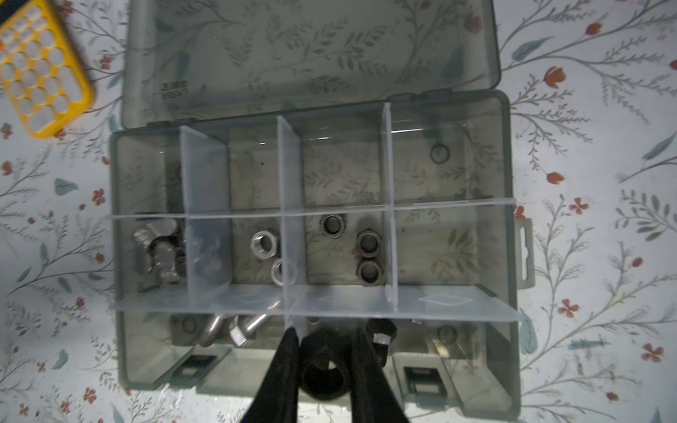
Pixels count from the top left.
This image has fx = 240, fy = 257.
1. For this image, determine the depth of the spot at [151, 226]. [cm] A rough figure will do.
Estimated at 20 centimetres.
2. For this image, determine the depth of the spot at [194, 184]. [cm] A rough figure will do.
Estimated at 18 centimetres.
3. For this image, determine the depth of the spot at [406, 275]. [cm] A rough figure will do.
Estimated at 20 centimetres.
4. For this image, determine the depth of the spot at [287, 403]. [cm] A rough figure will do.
Estimated at 6 centimetres.
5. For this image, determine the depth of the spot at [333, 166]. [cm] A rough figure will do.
Estimated at 21 centimetres.
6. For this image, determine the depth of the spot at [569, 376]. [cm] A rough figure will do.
Estimated at 19 centimetres.
